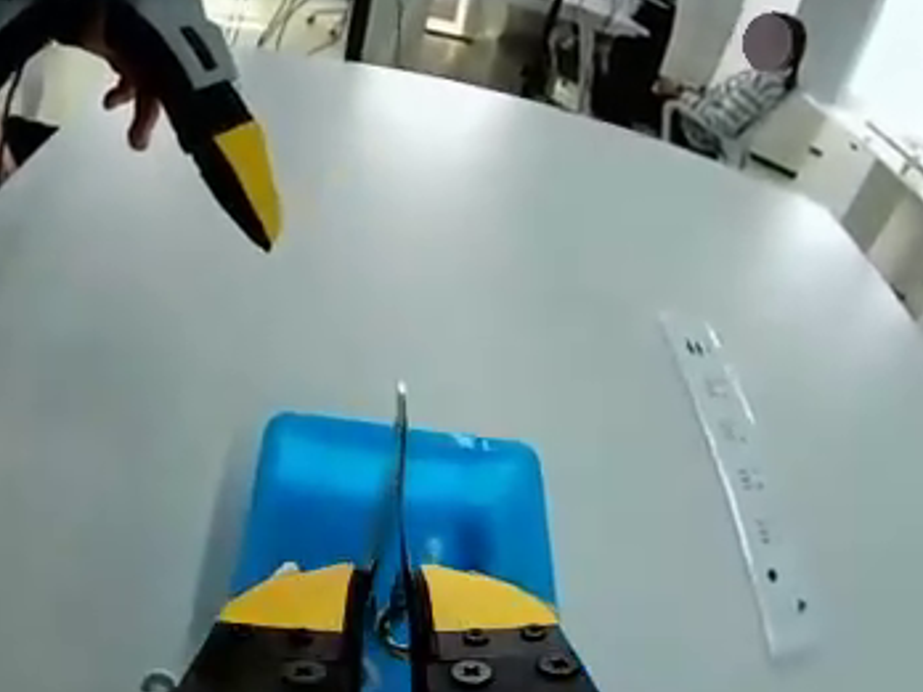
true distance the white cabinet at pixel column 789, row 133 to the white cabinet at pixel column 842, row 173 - 26.9 inches
